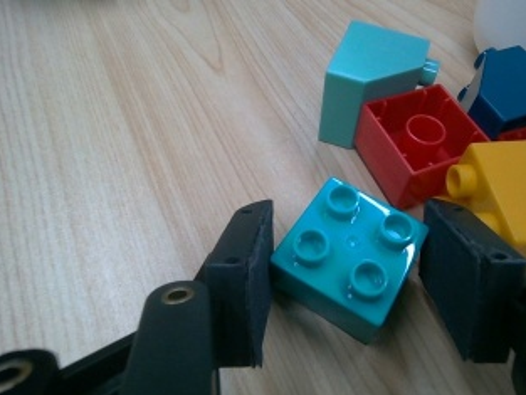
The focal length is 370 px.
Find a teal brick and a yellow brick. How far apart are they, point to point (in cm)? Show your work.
Teal brick: pixel (350, 254), depth ≈ 8.2 cm
Yellow brick: pixel (521, 197), depth ≈ 9.4 cm
Gap across the image ≈ 4.7 cm
Depth gap = 9.4 − 8.2 = 1.2 cm
Distance = √(gap across the image² + depth gap²) = √(4.7² + 1.2²) = 4.9 cm
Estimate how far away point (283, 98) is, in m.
0.150
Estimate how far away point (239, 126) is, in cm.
14.0
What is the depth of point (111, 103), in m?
0.141
